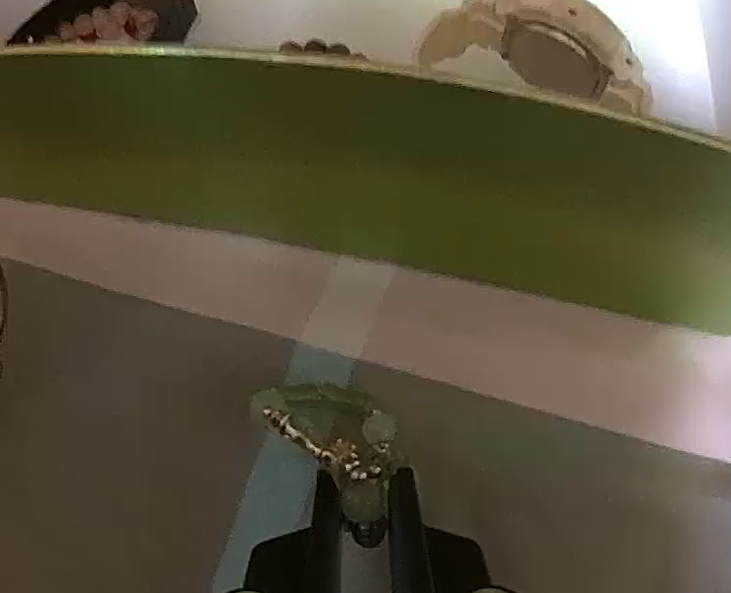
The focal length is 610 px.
The camera is separated from the point at (130, 575) by 13.4 centimetres.
Measured from the camera, the point at (725, 387) is 14.6 centimetres away.
Between the point at (660, 283) and the point at (498, 7), the lens is nearest to the point at (660, 283).
Relative to the camera, the point at (729, 408) sits at a depth of 14.3 centimetres.
The depth of the point at (705, 521) is 13.2 centimetres.
Measured in 3D, the distance from the point at (130, 575) to the point at (705, 521) is 14.9 centimetres.
The point at (284, 499) appears at a camera distance of 14.1 centimetres.
